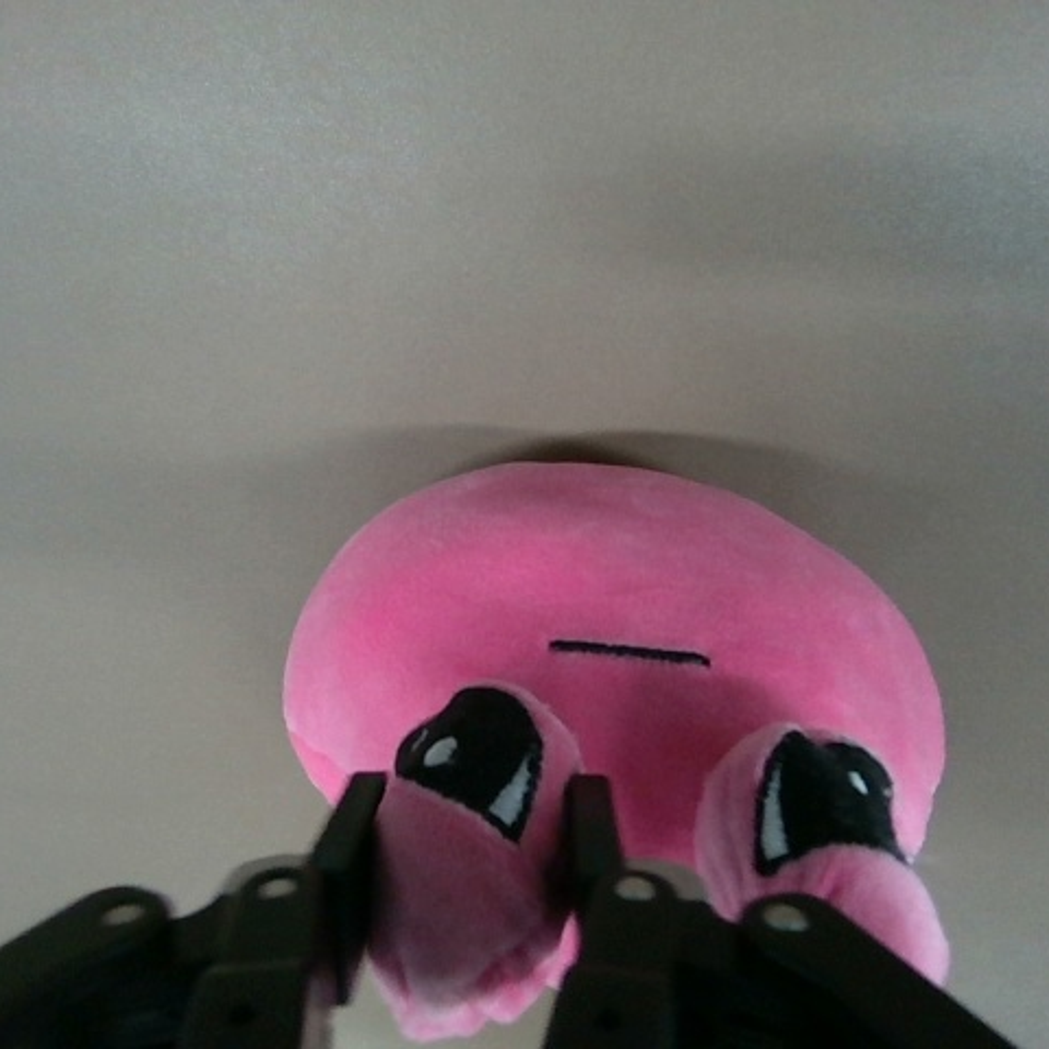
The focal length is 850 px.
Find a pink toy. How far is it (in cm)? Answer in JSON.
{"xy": [532, 623], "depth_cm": 19.4}
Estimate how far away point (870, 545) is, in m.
0.298
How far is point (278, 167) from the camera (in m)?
0.261
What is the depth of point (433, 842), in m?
0.133
